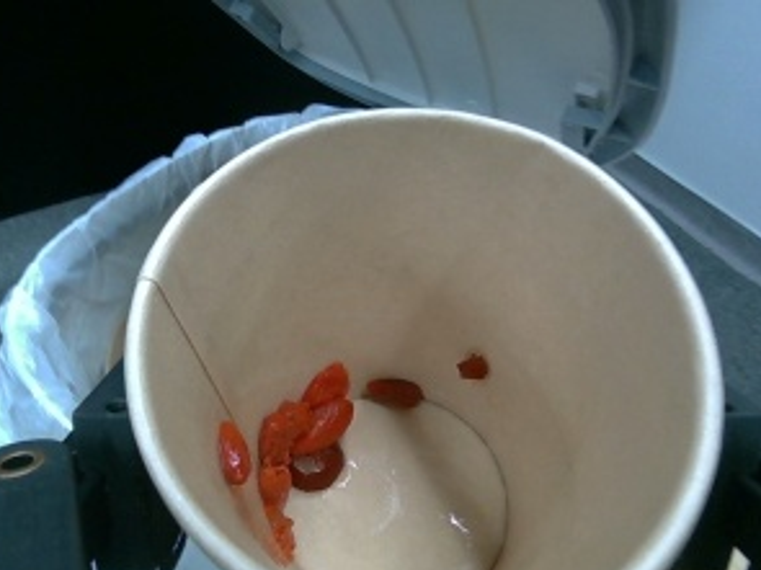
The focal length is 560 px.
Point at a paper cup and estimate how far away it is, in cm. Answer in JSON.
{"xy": [408, 238], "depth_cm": 11.5}
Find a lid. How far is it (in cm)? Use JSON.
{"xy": [553, 65], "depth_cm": 18.3}
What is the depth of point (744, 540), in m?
0.070
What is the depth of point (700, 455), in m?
0.063
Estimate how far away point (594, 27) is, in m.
0.157
